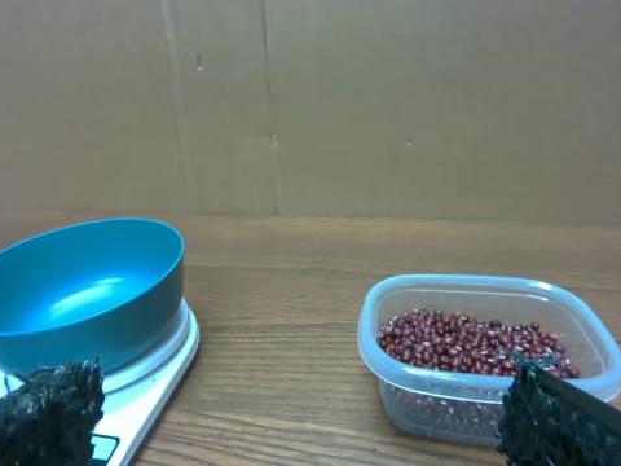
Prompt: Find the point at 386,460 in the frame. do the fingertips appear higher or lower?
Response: Higher.

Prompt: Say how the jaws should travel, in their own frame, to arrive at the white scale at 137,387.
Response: Left: 12.9 cm / down: 16.6 cm / forward: 16.4 cm.

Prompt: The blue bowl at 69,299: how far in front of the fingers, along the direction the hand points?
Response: 24.9 cm.

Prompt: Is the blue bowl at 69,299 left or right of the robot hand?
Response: Left.

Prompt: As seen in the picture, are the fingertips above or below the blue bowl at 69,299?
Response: Below.

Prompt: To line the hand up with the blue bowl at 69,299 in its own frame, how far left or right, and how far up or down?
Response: Left: 22.1 cm / down: 14.5 cm.

